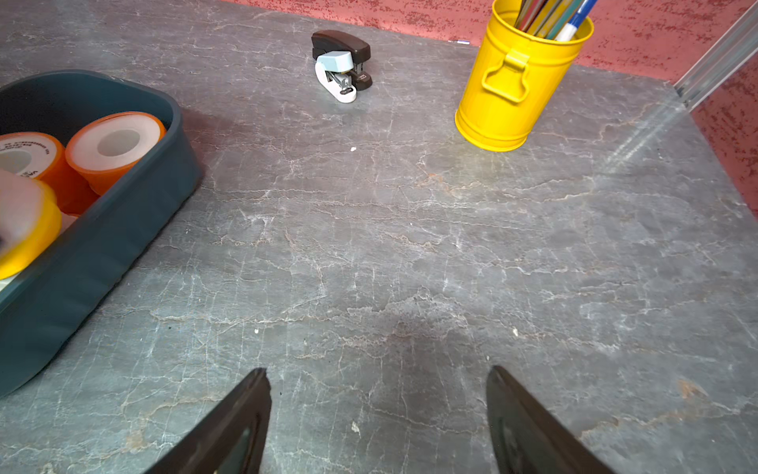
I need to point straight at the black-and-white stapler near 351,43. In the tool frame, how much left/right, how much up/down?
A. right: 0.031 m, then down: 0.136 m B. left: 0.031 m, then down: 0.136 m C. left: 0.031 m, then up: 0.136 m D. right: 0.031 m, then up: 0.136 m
C
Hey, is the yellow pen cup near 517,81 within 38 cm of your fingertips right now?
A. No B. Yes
B
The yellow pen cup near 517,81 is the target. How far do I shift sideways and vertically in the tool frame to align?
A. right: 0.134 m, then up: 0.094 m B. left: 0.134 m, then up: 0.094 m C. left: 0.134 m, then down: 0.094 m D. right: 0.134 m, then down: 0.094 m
A
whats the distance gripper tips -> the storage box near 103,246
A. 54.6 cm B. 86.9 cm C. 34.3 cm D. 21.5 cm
D
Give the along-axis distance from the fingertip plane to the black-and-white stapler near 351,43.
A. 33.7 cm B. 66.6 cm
A
